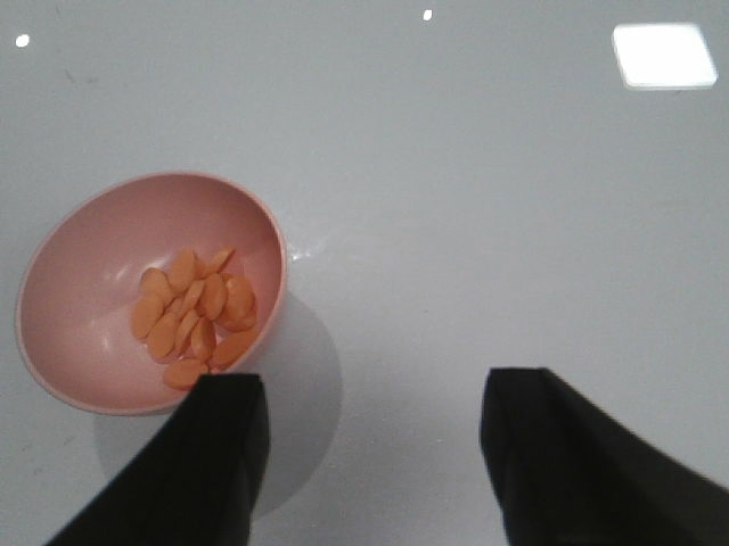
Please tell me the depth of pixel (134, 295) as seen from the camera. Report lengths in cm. 33.6 cm.
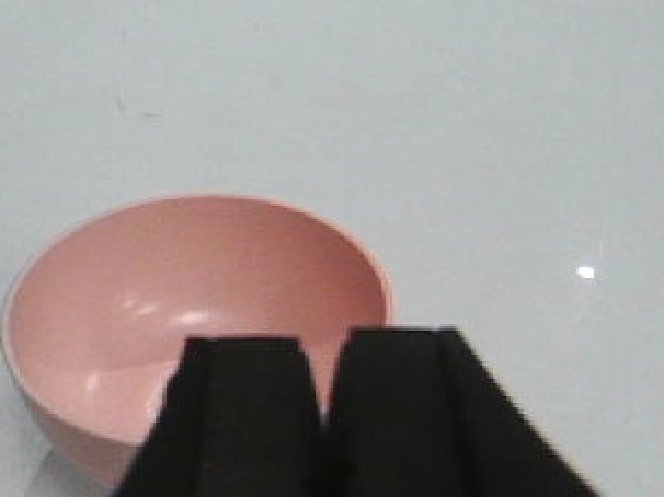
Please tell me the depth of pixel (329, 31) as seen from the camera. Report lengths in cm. 71.2 cm.
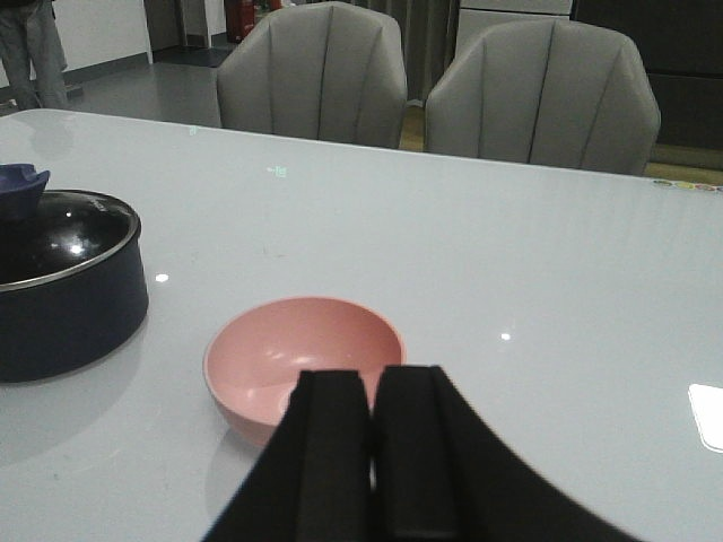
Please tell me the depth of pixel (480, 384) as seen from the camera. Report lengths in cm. 44.5 cm.
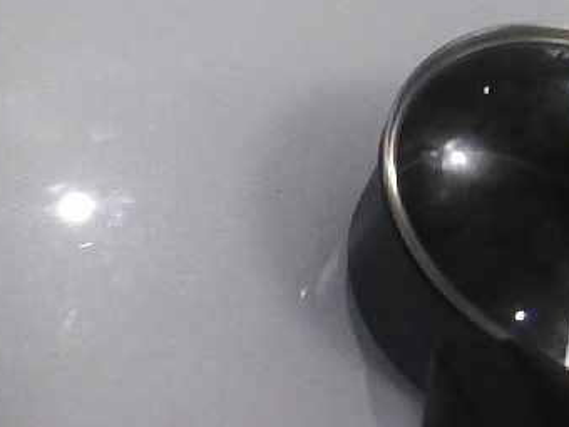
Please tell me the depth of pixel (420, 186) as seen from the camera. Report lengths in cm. 35.9 cm.
